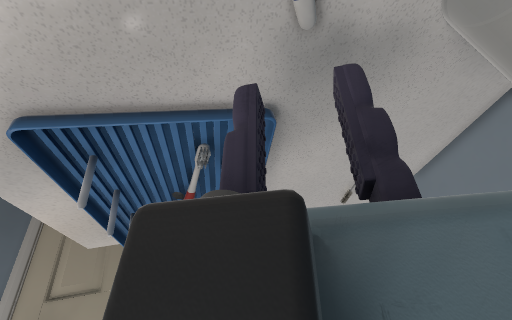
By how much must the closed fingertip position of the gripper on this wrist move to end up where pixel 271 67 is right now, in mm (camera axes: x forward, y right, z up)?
(94, 10, 50)

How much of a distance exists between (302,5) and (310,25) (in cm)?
1.7

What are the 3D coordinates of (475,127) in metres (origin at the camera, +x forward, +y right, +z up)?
(0.340, 0.312, 0.046)

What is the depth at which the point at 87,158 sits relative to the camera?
253 mm

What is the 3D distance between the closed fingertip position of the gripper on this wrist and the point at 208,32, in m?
0.10

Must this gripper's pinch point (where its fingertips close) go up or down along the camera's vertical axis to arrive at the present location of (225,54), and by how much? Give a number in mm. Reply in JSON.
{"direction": "up", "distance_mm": 53}

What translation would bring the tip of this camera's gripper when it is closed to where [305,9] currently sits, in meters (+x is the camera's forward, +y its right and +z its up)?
(0.051, 0.031, 0.073)

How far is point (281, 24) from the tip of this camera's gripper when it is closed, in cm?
9.8

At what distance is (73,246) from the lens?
1.20 m

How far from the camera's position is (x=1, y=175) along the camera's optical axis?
0.25m

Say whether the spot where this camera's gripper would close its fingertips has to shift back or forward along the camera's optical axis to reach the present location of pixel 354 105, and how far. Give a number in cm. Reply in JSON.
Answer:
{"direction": "back", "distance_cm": 2.7}

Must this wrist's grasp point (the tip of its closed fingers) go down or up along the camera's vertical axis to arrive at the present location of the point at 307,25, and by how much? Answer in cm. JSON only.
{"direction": "up", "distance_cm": 6.8}

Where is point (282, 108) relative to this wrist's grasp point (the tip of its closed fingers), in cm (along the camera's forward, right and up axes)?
(13.6, 2.5, 2.3)

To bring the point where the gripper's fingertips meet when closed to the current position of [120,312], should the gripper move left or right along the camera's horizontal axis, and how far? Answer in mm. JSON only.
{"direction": "left", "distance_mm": 22}

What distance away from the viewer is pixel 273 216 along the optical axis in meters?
0.04

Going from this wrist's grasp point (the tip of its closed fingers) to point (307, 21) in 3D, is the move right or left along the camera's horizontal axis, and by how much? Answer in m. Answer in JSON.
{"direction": "right", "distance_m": 0.034}

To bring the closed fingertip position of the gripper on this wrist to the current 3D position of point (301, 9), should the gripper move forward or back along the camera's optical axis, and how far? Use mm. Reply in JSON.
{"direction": "forward", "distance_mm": 51}

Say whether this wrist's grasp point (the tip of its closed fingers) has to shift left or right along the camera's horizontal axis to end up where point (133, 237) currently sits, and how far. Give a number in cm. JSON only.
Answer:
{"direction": "left", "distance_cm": 2.4}
